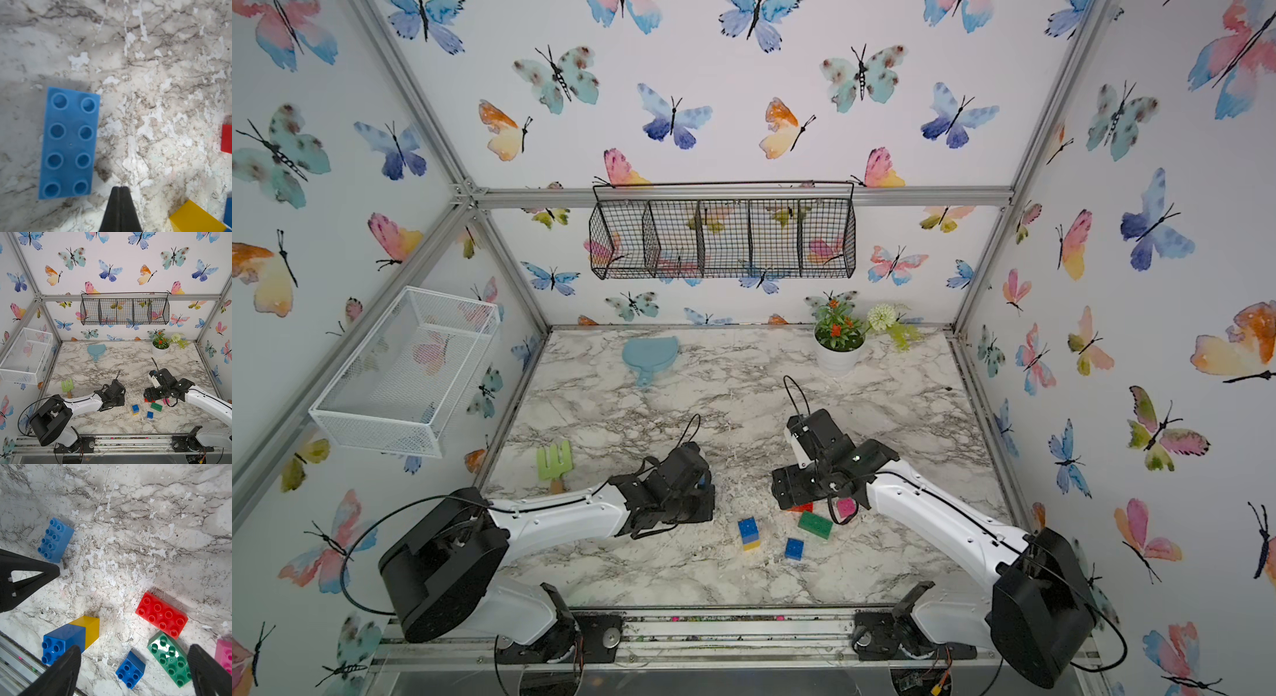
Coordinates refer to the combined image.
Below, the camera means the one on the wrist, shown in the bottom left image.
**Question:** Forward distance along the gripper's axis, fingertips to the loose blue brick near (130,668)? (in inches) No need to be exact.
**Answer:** Approx. 2 in.

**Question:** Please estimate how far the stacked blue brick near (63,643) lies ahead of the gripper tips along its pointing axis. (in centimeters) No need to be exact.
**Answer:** Still 4 cm.

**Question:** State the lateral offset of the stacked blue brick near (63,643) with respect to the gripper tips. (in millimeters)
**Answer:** Looks like 77 mm left.

